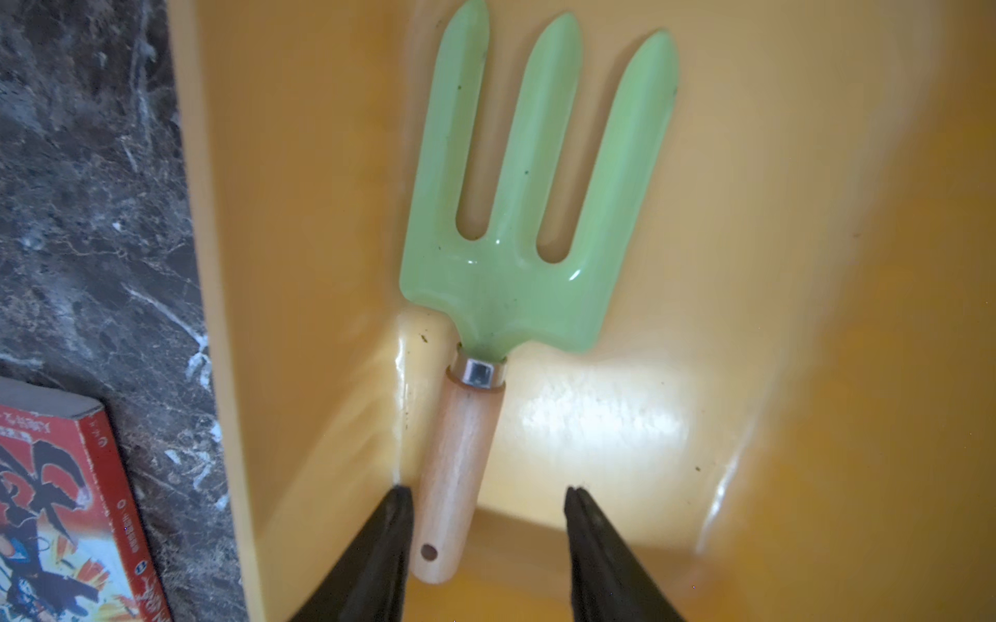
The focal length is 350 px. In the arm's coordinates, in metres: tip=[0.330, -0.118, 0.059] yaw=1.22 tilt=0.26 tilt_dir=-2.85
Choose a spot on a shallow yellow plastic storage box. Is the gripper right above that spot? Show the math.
Shallow yellow plastic storage box: pixel (769, 422)
Where the gripper would land: (505, 412)
Error right in the image ≈ 0.092 m
Error up in the image ≈ 0.007 m (measured in the arm's xy plane; from this camera angle, the point appears below the landing spot)
Image right, in the arm's axes = (cos(yaw), sin(yaw)) = (cos(1.22), sin(1.22)) = (0.344, 0.939)
Image up, in the arm's axes = (-sin(yaw), cos(yaw)) = (-0.939, 0.344)
Move = error right · image right + error up · image up = 0.092 · (0.344, 0.939) + 0.007 · (-0.939, 0.344) = (0.025, 0.089) m
Goal = tip + move = (0.330, -0.118) + (0.025, 0.089) = (0.355, -0.029) m
Distance to move = √(0.025² + 0.089²) = 0.092 m
Lined up (within 0.02 m)? 0.092 ≥ 0.02, so no
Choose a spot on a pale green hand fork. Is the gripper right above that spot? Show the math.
Pale green hand fork: pixel (513, 299)
Where the gripper would land: (505, 412)
Error right in the image ≈ 0.003 m
Error up in the image ≈ 0.046 m
Image right, in the arm's axes = (cos(yaw), sin(yaw)) = (cos(1.22), sin(1.22)) = (0.344, 0.939)
Image up, in the arm's axes = (-sin(yaw), cos(yaw)) = (-0.939, 0.344)
Move = error right · image right + error up · image up = 0.003 · (0.344, 0.939) + 0.046 · (-0.939, 0.344) = (-0.042, 0.019) m
Goal = tip + move = (0.330, -0.118) + (-0.042, 0.019) = (0.288, -0.099) m
Distance to move = √((-0.042)² + 0.019²) = 0.046 m
Lined up (within 0.02 m)? 0.046 ≥ 0.02, so no
